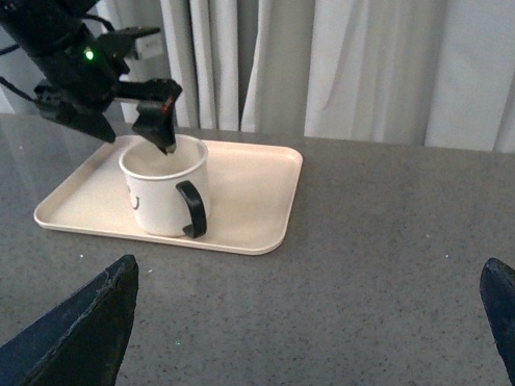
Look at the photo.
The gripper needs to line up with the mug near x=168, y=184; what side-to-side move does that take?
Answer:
11.9 cm left.
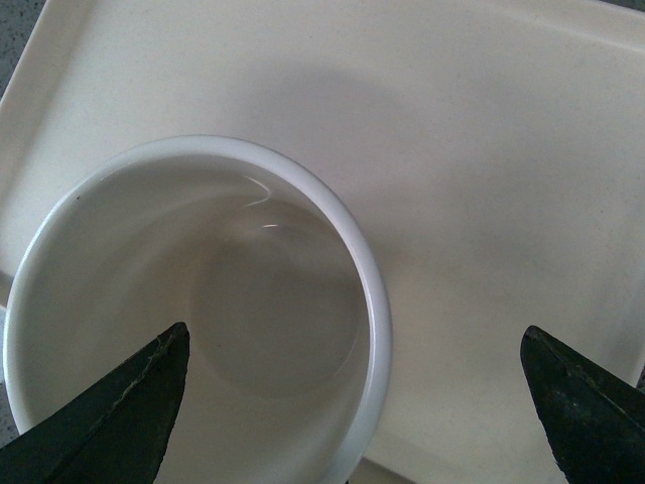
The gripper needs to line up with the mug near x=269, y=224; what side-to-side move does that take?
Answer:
3.2 cm left.
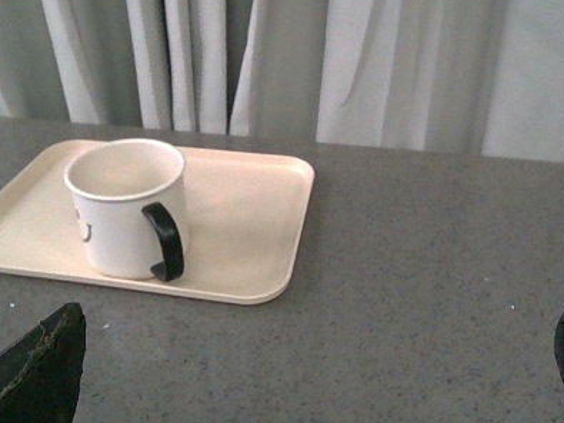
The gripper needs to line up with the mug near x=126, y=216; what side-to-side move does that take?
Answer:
12.0 cm left.
